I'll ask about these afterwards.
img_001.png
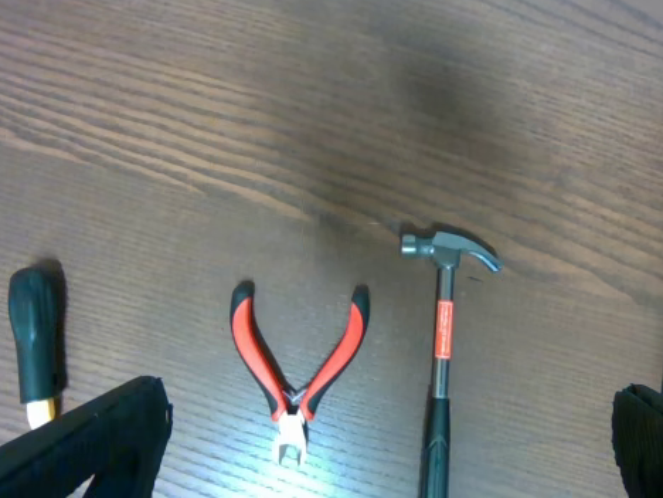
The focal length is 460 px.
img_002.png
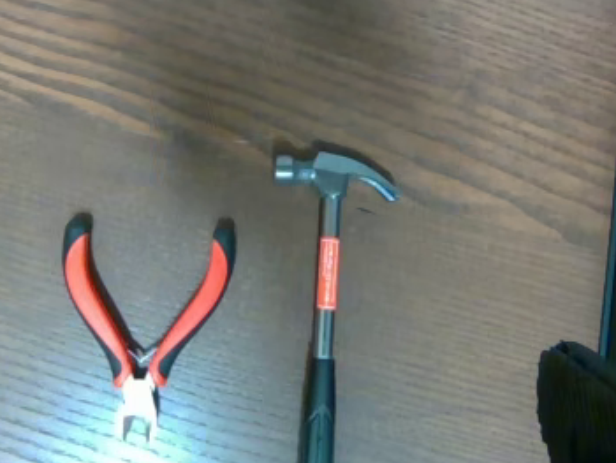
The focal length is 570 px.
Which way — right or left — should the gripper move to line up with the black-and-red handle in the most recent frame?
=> left
